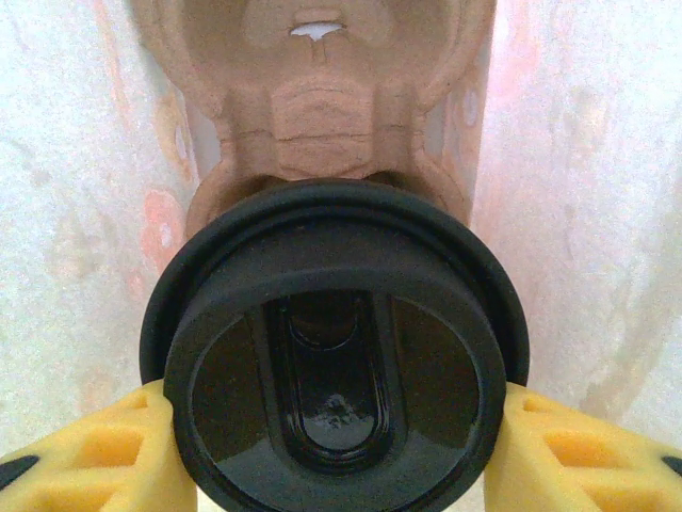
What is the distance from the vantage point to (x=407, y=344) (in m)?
0.080

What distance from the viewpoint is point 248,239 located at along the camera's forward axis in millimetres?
83

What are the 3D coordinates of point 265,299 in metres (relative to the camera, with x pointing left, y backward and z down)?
(0.013, -0.070, 0.008)

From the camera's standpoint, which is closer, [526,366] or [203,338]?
[203,338]

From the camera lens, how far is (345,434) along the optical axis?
0.087 metres

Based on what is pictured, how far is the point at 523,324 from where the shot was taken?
0.302 ft

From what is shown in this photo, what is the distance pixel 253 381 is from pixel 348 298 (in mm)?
24

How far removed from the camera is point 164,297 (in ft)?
0.282

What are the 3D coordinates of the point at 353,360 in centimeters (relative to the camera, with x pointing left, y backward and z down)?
(-0.2, -8.6, 2.2)

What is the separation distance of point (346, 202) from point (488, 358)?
0.040 meters

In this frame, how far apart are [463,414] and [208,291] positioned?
0.176ft

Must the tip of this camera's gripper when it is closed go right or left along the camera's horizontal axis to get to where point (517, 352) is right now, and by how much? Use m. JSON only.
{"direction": "right", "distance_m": 0.039}

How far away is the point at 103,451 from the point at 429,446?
5.9 cm

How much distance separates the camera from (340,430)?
0.285 ft

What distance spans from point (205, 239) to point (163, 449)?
3.8 centimetres

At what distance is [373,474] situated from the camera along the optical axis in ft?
0.279

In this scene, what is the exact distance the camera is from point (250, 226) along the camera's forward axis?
8.3cm

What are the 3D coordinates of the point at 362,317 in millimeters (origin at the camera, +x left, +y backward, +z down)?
(-3, -82, 13)

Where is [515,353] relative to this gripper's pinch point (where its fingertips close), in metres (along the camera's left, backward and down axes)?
(-0.038, -0.001, -0.012)

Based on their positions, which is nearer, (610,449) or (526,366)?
(610,449)

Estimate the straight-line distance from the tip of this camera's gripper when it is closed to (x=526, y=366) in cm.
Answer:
4.2

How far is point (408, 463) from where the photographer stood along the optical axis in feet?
0.277
